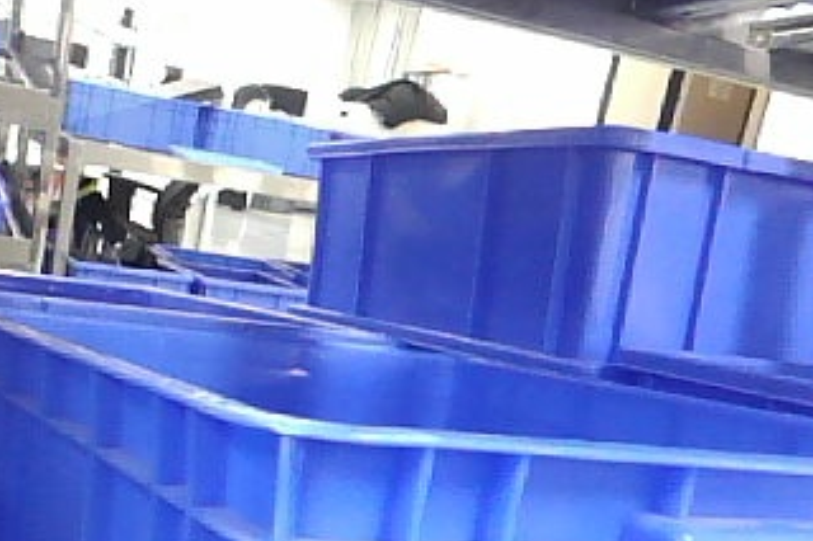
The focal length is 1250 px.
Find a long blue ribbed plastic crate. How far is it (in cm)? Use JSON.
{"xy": [583, 245], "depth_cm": 87.3}
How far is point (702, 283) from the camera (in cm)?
91.9
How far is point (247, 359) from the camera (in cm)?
70.4
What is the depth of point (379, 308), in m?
1.07
